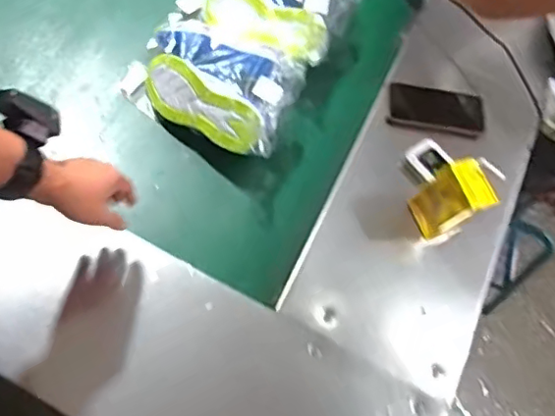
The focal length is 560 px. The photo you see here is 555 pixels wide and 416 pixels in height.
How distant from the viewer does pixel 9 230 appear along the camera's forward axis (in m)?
0.693

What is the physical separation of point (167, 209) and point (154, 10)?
0.386 m

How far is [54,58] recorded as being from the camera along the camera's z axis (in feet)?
2.803

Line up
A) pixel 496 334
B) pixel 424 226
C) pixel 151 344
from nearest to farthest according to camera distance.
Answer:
pixel 151 344 → pixel 424 226 → pixel 496 334

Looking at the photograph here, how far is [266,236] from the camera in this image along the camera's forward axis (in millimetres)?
832

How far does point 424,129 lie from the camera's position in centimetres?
95.5

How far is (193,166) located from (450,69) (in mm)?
657

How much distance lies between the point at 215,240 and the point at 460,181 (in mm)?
333

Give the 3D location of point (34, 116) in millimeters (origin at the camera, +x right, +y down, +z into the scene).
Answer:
(-223, -85, 482)

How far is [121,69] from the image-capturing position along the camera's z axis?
0.885 metres

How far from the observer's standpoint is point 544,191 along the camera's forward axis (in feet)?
4.018

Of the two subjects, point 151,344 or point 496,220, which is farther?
point 496,220

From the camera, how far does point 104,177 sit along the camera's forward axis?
0.574 meters

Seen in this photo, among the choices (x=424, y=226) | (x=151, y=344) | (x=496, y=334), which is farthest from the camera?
(x=496, y=334)

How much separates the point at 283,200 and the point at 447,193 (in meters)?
0.219

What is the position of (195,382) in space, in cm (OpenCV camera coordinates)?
(-10.5, 21.9, 69.2)

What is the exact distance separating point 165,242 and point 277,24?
38.7cm

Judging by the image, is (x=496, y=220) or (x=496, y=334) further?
(x=496, y=334)

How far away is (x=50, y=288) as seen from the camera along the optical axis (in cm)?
69.2

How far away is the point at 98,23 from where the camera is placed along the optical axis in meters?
0.912

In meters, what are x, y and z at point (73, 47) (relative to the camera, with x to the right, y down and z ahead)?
(-0.337, -0.265, 0.875)

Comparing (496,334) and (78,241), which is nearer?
(78,241)

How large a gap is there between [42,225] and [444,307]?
55.8 cm
